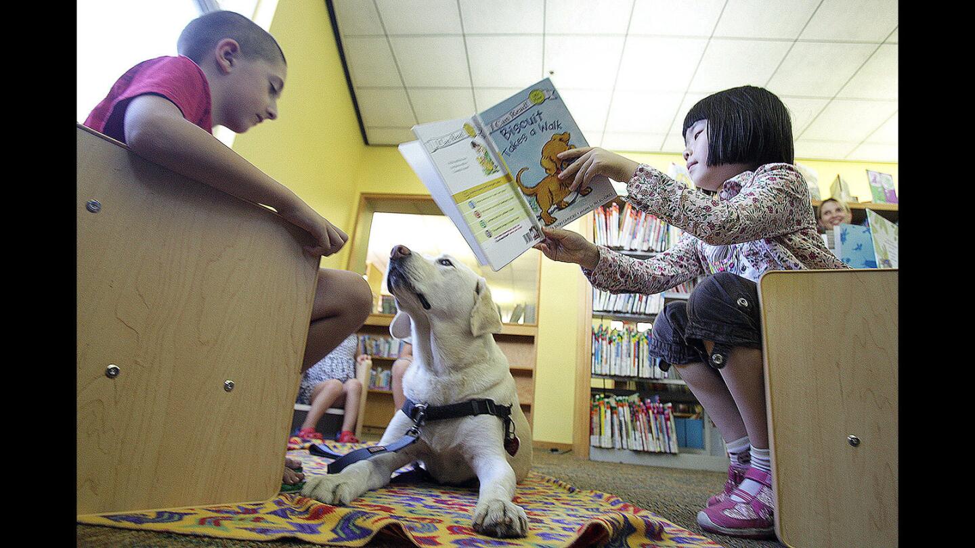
Measured side to side, is the upright display book at column 505, row 172 larger than 700 mm? Answer yes or no. -> no
How far does the upright display book at column 505, row 172 lie from the point of view of this shot? Answer in millimetres. Tell me briefly. -> Roughly 943 mm from the viewpoint.
What does the pink sneaker at column 743, row 512 measure across? Answer in millimetres. Tell me briefly. -> Maybe 82 mm.
Could you estimate how far the pink sneaker at column 743, row 512 is from the camera? Answer in millimetres. Answer in a sentence. -> Its depth is about 868 mm.
Tell me the distance between the upright display book at column 505, row 172 and the pink sneaker at column 743, row 512. Answer in millimetres. Answer in a sentence. -> The distance is about 645 mm.
